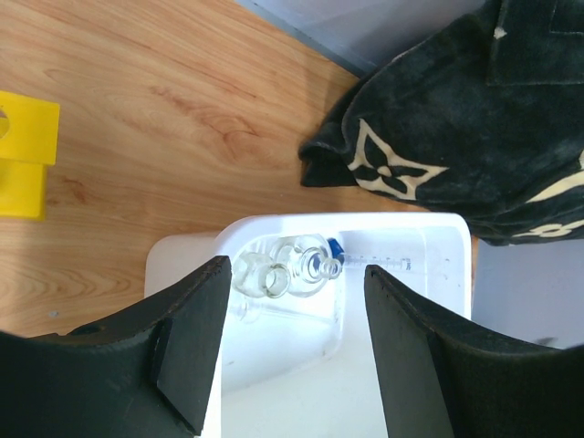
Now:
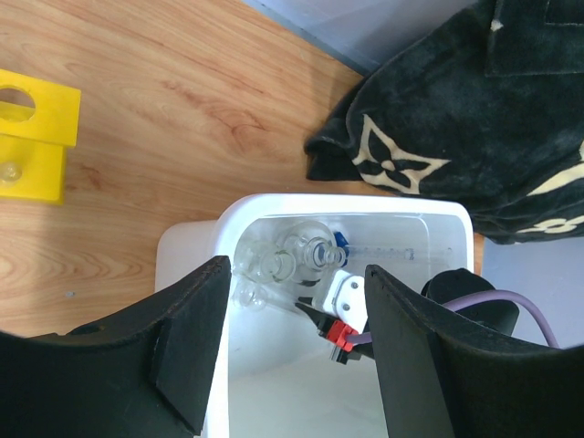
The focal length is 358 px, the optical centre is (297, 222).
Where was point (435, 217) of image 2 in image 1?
[433, 229]
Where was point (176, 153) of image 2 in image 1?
[165, 163]
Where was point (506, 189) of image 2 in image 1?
[504, 196]
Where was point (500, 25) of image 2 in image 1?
[504, 32]
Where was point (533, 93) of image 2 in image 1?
[535, 102]
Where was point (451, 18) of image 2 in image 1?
[452, 23]
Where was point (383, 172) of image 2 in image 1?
[379, 178]
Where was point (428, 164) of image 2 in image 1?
[425, 171]
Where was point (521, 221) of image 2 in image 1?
[517, 226]
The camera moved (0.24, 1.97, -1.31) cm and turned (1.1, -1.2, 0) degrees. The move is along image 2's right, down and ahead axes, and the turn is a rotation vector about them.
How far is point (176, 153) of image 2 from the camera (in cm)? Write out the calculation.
In image 1: (165, 163)
Lens distortion: small
With the camera's turn undone = (165, 163) rotated by (-1.1, 1.2, 0) degrees = (174, 170)
Shift in y = 170 - 153 = 17 px
Pixels from centre = 170 - 222 = -52 px
Depth = (focal length * move down - pixels from centre * move ahead) / shift = (358 * 1.97 - (-52) * (-1.31)) / 17 = (705.26 - 68.12) / 17 = 637.14 / 17 = 37.5 cm
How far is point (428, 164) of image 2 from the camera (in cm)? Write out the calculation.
In image 1: (425, 171)
Lens distortion: small
With the camera's turn undone = (425, 171) rotated by (-1.1, 1.2, 0) degrees = (433, 178)
Shift in y = 178 - 164 = 14 px
Pixels from centre = 178 - 222 = -44 px
Depth = (focal length * move down - pixels from centre * move ahead) / shift = (358 * 1.97 - (-44) * (-1.31)) / 14 = (705.26 - 57.64) / 14 = 647.62 / 14 = 46.3 cm
